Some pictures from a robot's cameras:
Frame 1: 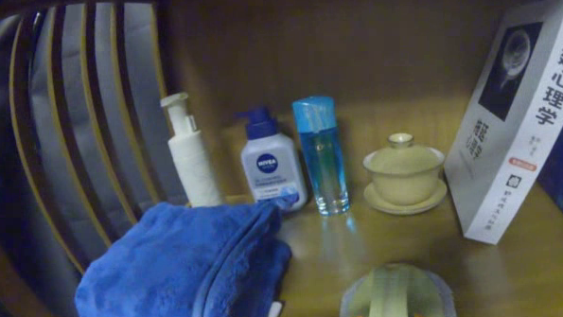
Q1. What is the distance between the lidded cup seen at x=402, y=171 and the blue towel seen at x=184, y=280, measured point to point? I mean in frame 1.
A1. Straight line: 20.9cm.

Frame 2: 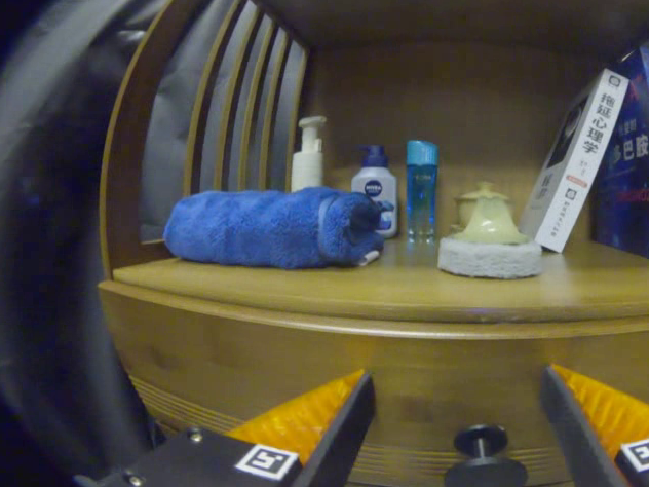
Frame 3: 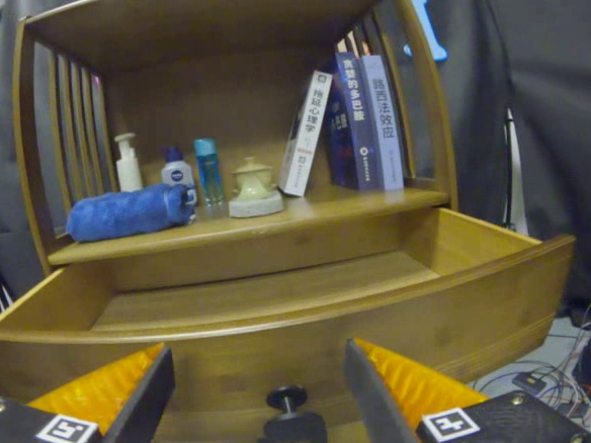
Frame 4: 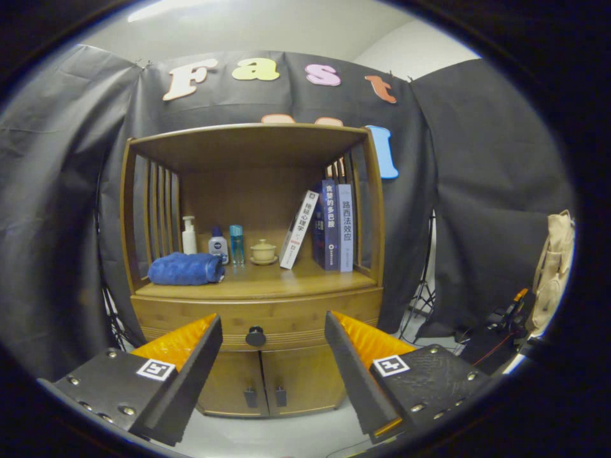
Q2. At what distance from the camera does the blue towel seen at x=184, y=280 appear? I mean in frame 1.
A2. Roughly 18.4cm from the viewpoint.

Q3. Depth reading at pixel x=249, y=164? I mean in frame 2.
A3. Depth: 41.8cm.

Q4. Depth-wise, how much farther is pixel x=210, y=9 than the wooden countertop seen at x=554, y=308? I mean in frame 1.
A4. It's 24.8cm deeper.

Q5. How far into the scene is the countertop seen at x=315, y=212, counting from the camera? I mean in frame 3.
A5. Looks like 41.9cm.

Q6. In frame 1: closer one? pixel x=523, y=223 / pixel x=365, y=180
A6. The closer one is pixel x=523, y=223.

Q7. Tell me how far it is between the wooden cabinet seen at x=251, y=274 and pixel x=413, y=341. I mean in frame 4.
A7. It comes to 136.5cm.

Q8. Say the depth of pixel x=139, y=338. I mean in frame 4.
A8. Somewhere near 57.7cm.

